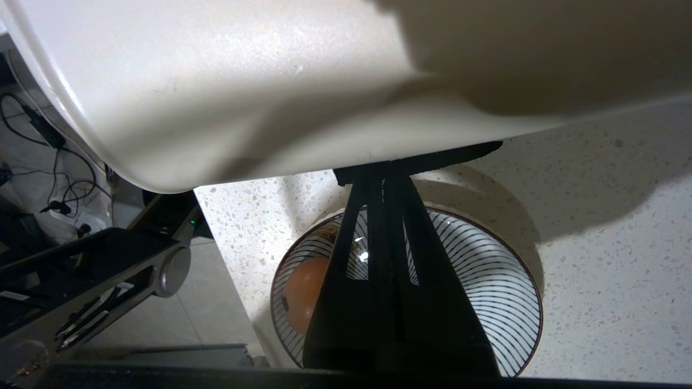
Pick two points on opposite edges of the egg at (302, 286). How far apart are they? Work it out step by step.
Real size ≈ 4.9 cm
Endpoints: (291, 325), (312, 257)
Apparent size = √((312 - 291)² + (325 - 257)²) = 71 px
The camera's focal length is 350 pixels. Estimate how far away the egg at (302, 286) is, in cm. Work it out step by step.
Depth = focal length × real size / apparent size = 350 × 4.9 / 71 = 24.2 cm
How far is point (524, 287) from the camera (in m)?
0.210
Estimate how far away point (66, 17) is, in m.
0.053
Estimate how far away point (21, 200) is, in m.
1.241
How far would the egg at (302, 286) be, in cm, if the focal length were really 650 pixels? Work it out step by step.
Depth = focal length × real size / apparent size = 650 × 4.9 / 71 = 44.9 cm
